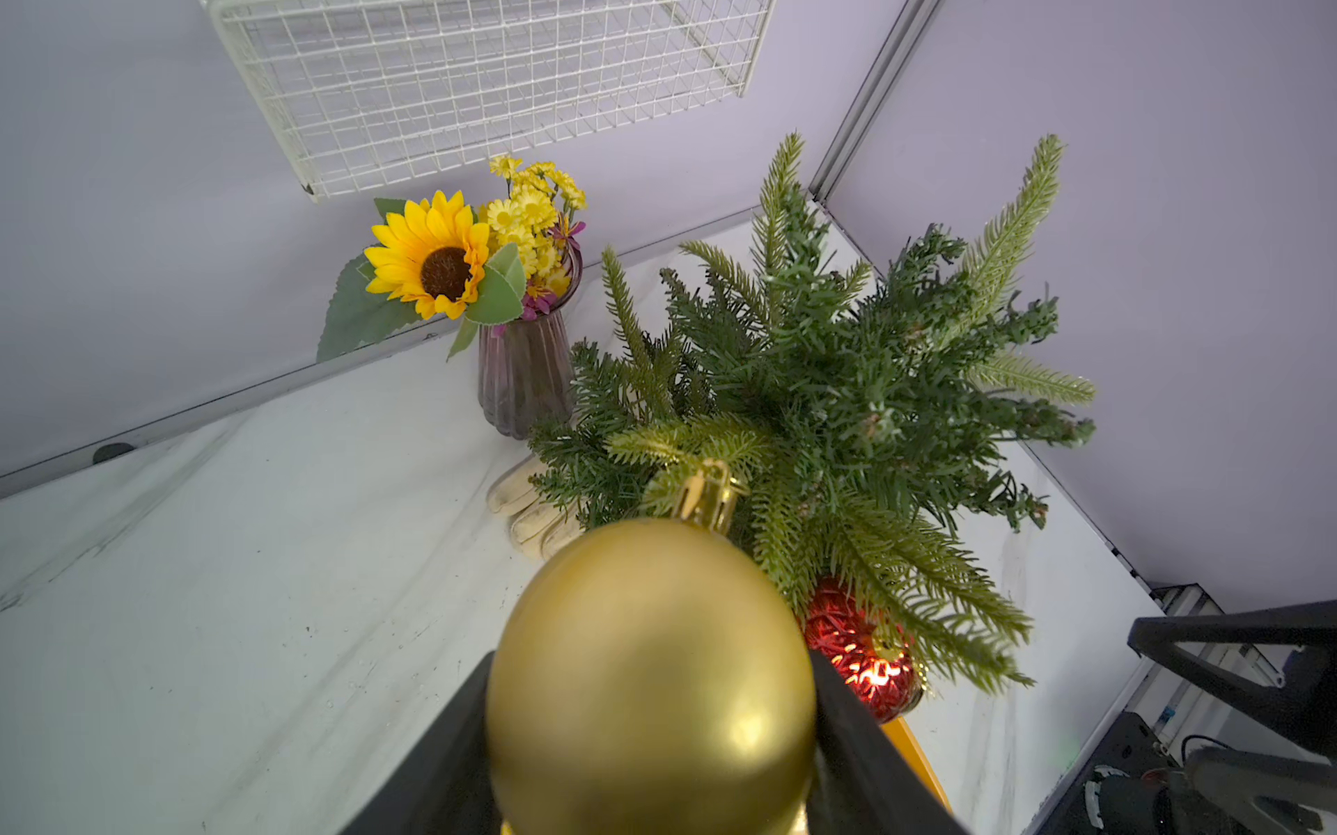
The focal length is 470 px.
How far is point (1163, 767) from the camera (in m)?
0.48
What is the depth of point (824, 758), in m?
0.07
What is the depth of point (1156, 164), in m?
0.47
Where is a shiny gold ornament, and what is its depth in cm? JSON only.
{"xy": [652, 700], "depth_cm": 6.3}
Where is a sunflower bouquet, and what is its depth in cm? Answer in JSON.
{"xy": [489, 265], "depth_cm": 28.2}
